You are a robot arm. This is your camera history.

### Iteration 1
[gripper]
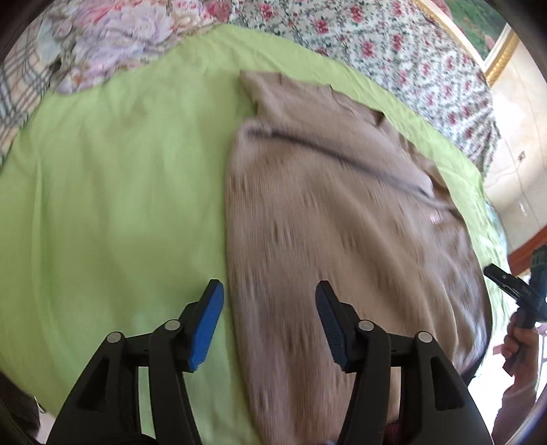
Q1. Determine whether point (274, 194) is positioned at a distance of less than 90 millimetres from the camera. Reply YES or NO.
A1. NO


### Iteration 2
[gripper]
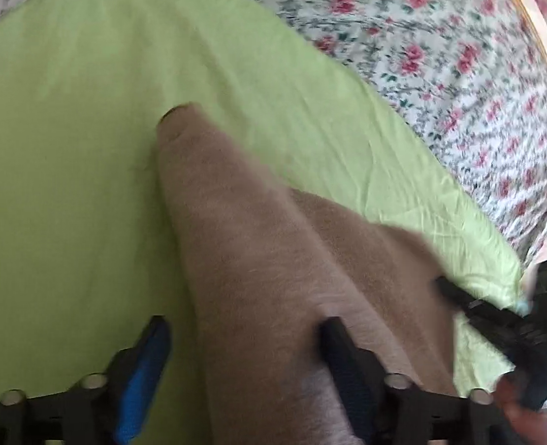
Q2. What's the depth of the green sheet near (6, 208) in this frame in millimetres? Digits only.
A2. 114

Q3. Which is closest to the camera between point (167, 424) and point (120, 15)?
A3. point (167, 424)

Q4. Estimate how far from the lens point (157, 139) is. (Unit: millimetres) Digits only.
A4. 189

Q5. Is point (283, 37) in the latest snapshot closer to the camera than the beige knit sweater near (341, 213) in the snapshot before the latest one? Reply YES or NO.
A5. NO

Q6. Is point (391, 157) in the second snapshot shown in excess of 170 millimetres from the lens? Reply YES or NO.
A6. YES

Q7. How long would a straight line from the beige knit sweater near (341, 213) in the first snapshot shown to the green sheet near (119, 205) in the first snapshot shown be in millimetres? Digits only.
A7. 201

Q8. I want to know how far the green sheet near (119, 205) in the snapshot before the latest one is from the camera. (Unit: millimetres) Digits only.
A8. 141

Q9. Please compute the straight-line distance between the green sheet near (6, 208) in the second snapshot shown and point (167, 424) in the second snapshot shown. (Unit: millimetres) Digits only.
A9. 141

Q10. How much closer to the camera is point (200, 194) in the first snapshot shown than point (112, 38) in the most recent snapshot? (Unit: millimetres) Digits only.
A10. 26

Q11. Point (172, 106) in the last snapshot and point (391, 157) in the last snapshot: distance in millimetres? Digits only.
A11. 329

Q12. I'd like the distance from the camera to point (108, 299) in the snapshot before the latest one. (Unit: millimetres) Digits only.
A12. 108

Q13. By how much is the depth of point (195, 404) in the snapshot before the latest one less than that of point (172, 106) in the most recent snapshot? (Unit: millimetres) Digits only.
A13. 119

